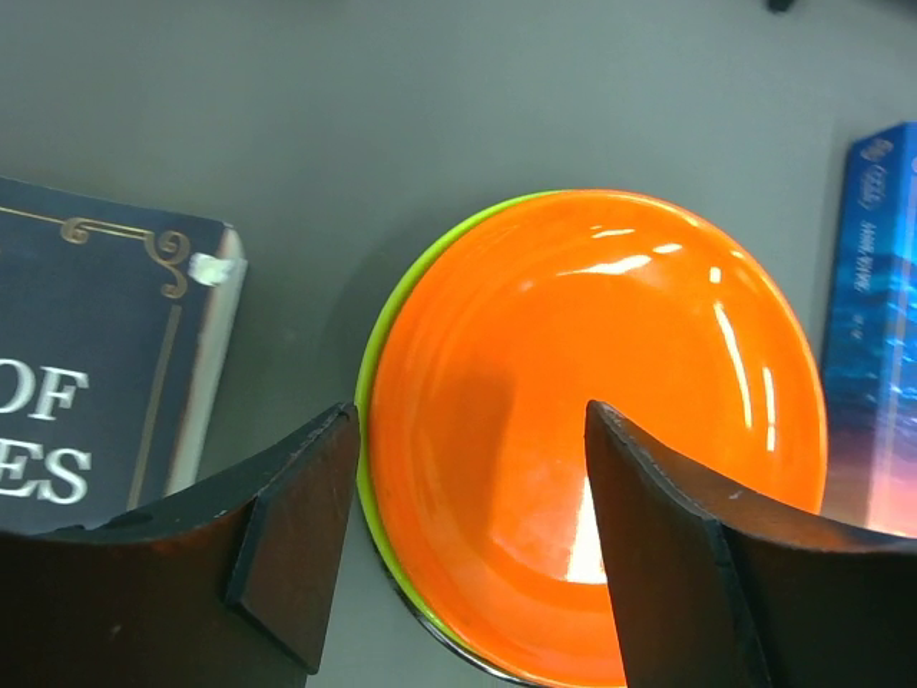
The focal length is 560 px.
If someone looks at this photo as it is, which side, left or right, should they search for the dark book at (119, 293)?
left
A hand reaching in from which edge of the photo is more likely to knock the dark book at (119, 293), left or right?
left
